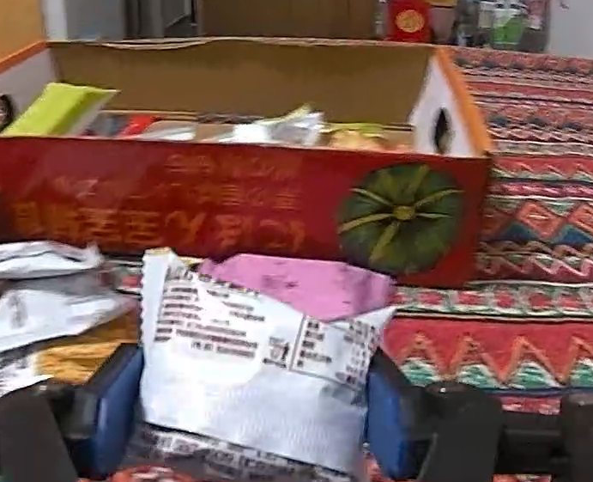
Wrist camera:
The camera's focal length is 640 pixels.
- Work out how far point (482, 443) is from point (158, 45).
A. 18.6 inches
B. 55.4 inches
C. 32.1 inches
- A
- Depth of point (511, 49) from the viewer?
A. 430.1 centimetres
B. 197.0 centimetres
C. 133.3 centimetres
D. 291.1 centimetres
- B
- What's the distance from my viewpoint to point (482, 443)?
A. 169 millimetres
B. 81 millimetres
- B
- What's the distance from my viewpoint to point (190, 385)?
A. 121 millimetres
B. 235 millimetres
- A
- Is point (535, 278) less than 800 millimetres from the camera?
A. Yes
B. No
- A
